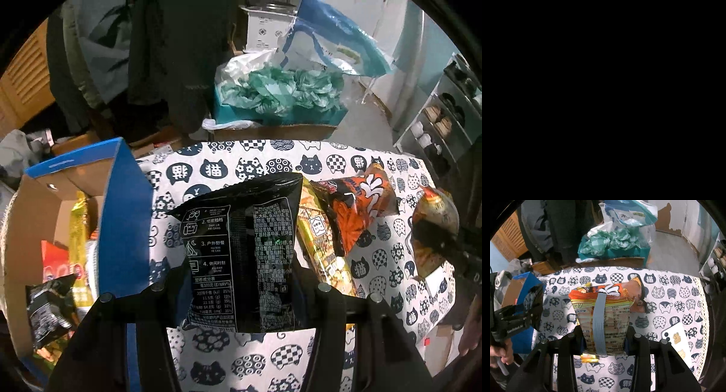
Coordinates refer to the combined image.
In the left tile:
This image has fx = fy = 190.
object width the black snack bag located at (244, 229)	0.056m
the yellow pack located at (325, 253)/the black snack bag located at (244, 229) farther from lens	the yellow pack
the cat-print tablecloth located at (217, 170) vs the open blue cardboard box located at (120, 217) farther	the cat-print tablecloth
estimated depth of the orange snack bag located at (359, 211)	0.191m
